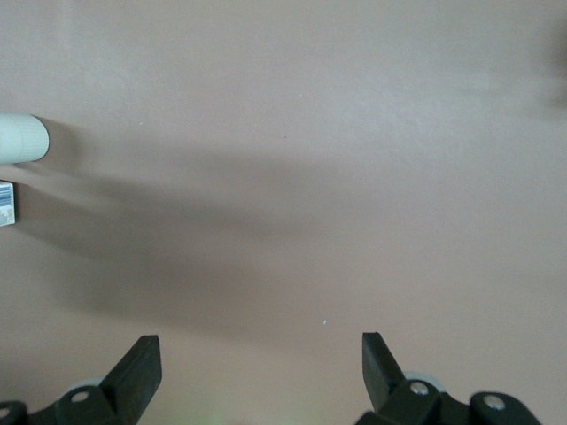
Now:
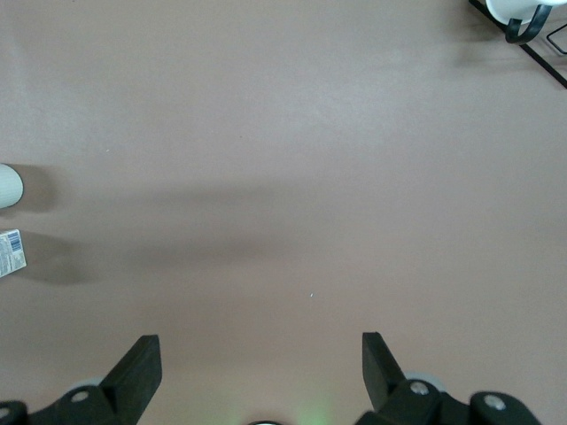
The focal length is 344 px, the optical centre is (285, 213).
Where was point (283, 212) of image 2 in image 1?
[313, 228]
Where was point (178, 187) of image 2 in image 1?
[207, 177]
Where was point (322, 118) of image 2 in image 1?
[380, 134]
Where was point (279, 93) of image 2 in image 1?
[338, 97]
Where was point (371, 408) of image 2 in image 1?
on the gripper
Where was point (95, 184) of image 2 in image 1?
[121, 156]
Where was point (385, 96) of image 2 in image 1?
[458, 124]
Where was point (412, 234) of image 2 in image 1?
[451, 282]
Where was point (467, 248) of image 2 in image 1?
[510, 312]
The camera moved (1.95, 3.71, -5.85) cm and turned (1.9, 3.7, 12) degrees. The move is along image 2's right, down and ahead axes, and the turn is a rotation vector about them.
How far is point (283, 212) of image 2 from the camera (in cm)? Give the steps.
In image 1: (313, 228)
Lens distortion: small
Corrected for the turn = (313, 228) rotated by (-1.9, -3.7, -12) degrees = (295, 235)
Shift in y = 235 − 212 = 23 px
Pixels from centre = 235 − 213 = 22 px
Depth = (focal length × move down − pixels from centre × move ahead) ÷ shift = (344 × 3.71 − 22 × (-5.85)) ÷ 23 = (1276.24 − (-128.7)) ÷ 23 = 1404.94 ÷ 23 = 61.1 cm
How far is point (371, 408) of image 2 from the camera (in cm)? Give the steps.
In image 1: it moves with the camera, so can't triangulate
Estimated depth ≈ 68.2 cm
